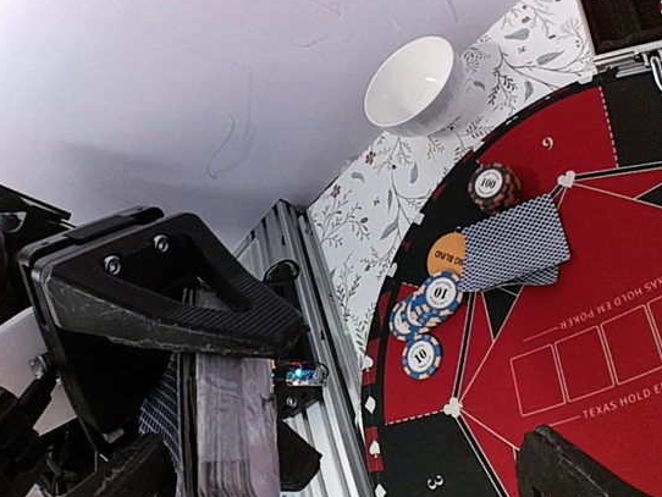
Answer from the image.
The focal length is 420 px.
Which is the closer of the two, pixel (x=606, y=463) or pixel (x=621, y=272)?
pixel (x=606, y=463)
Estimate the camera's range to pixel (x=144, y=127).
491 millimeters
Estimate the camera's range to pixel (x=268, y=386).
102 millimeters
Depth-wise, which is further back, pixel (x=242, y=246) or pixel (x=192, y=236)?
pixel (x=242, y=246)
